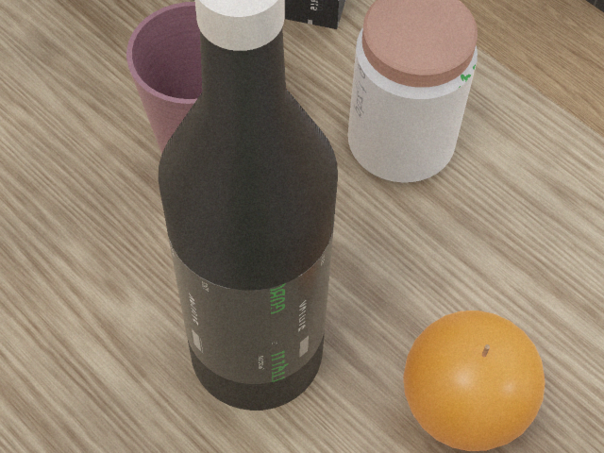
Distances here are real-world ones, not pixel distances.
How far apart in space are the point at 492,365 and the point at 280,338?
10.9cm

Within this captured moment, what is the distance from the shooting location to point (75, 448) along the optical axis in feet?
1.902

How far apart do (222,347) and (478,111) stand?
10.58 inches

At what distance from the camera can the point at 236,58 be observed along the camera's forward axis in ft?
1.188

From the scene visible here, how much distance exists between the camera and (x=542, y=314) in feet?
2.050

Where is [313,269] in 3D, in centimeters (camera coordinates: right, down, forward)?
(0.5, 1.9, 47.3)

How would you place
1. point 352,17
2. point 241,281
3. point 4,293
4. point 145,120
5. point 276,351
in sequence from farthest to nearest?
point 352,17 > point 145,120 > point 4,293 > point 276,351 > point 241,281

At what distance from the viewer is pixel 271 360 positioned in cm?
53.4

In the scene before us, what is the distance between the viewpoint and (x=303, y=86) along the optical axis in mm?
705

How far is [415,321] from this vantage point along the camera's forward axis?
0.621 meters

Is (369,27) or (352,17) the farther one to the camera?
(352,17)

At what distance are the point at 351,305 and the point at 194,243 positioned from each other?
0.204m

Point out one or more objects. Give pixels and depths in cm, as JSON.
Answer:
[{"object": "bottle", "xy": [249, 213], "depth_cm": 42.0}]

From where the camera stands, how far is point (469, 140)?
686 mm

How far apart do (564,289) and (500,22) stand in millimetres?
1178

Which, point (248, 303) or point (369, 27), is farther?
point (369, 27)

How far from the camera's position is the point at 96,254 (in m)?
0.640

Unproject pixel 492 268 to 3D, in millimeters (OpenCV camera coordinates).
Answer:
(114, 25, 640)
